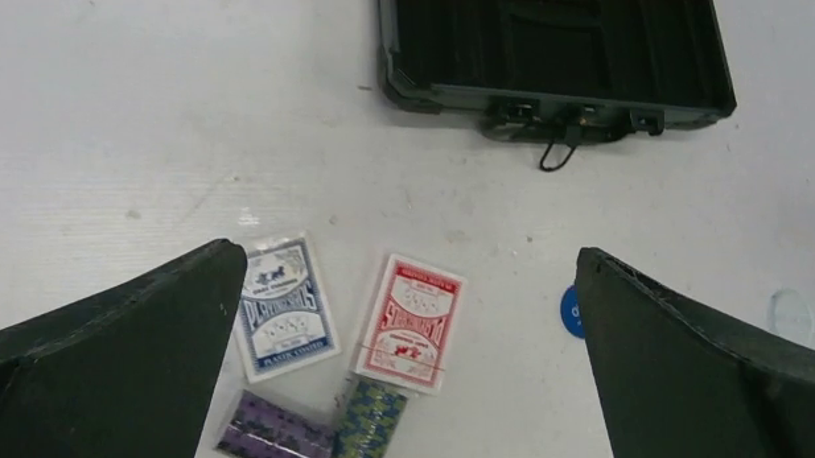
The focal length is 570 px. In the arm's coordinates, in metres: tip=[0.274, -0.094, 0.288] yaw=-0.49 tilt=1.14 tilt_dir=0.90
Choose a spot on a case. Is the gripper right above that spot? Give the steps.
Case: pixel (547, 19)
Spot straight below the gripper: (284, 293)
Offset right in the image ≈ 0.209 m
Offset up in the image ≈ 0.239 m
Image right, in the arm's axes = (cos(yaw), sin(yaw)) = (cos(-0.49), sin(-0.49)) = (0.882, -0.471)
Image up, in the arm's axes = (-sin(yaw), cos(yaw)) = (0.471, 0.882)
Move = offset right × image right + offset up × image up = 0.209 × (0.882, -0.471) + 0.239 × (0.471, 0.882) = (0.297, 0.112) m
Target = tip + move = (0.274, -0.094) + (0.297, 0.112) = (0.571, 0.018) m
Length of the move = √(0.297² + 0.112²) = 0.317 m
Lined up (within 0.02 m)? 0.317 ≥ 0.02, so no
